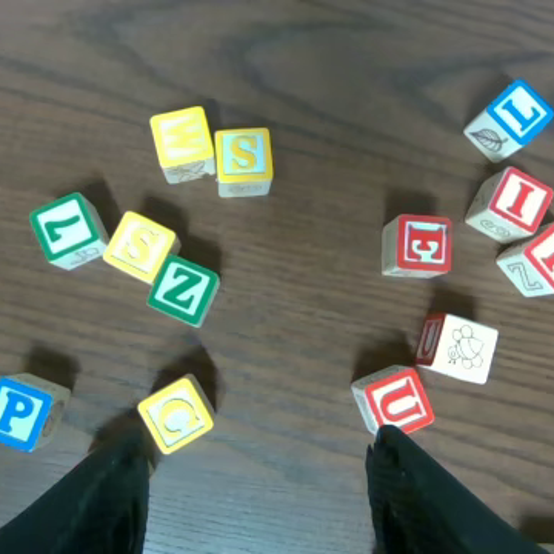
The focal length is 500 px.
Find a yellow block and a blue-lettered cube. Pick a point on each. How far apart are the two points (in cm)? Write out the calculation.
Yellow block: at (177, 410), depth ≈ 25.5 cm
Blue-lettered cube: at (26, 402), depth ≈ 25.2 cm
Difference across the image ≈ 7.6 cm
Depth difference = 25.5 − 25.2 = 0.3 cm
Straight-line distance = √(difference across the image² + depth difference²) = √(7.6² + 0.3²) = 7.6 cm
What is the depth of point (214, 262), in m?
0.295
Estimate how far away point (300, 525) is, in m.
0.279
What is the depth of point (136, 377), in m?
0.285
